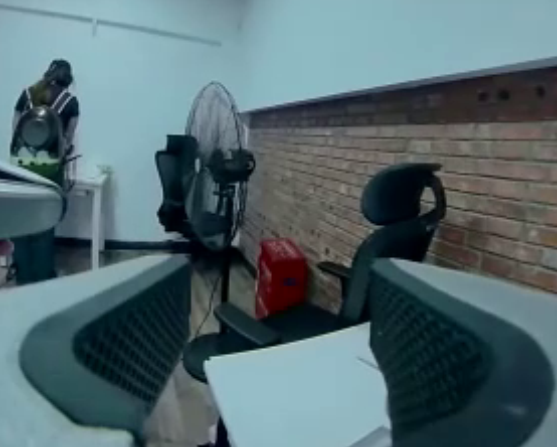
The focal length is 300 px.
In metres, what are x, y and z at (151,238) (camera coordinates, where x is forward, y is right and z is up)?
(2.913, -1.193, -0.186)

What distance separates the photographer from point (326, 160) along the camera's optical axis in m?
1.694

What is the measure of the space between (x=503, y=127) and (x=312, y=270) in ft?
4.281

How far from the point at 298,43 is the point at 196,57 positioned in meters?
1.403

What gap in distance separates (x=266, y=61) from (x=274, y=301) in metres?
1.648

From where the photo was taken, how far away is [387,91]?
1.199 meters

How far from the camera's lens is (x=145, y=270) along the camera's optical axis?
3.60 inches

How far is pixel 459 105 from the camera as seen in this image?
911 millimetres

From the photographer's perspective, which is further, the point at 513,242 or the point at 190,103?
the point at 190,103

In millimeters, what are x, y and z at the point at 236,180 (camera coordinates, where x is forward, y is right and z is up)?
(1452, -201, 198)

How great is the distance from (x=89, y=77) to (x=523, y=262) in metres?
3.124

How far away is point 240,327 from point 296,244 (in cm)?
114.8

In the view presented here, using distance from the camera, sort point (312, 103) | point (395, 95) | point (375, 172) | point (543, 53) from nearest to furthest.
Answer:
point (543, 53) < point (395, 95) < point (375, 172) < point (312, 103)

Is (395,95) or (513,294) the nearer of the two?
(513,294)

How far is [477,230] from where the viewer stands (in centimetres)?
93.0

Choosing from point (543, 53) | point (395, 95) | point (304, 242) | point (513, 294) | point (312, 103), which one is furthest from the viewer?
point (304, 242)

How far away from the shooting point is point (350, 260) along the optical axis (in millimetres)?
1562

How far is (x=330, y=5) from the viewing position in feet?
4.171

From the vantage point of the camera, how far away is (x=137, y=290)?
0.080 m

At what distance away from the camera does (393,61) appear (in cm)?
98.3

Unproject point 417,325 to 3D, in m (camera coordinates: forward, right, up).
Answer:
(0.082, 0.036, -0.029)

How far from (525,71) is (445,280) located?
999 mm

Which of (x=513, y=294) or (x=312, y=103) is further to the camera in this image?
(x=312, y=103)
